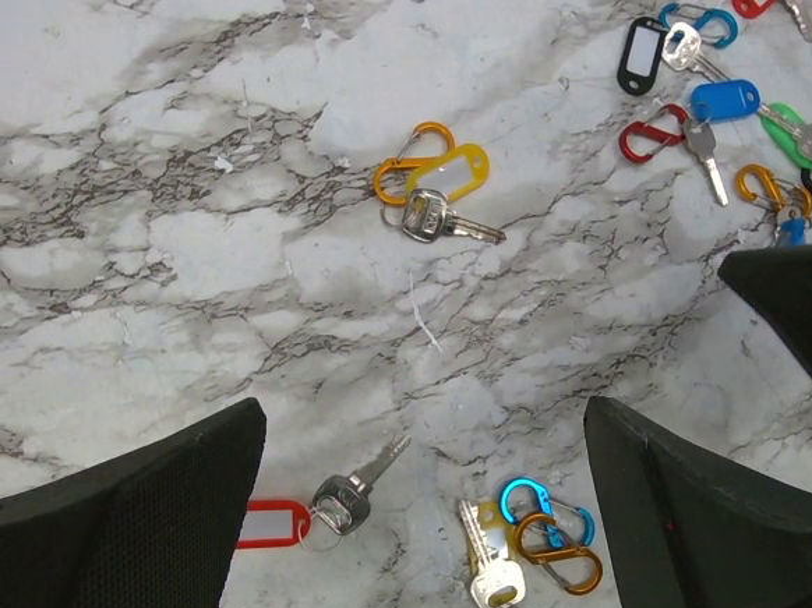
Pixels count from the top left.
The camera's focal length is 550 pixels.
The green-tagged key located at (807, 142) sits 31 centimetres from the gripper's fingertips.
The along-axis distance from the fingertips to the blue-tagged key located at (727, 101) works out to 23 centimetres.
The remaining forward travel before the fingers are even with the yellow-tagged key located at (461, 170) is 16 centimetres.
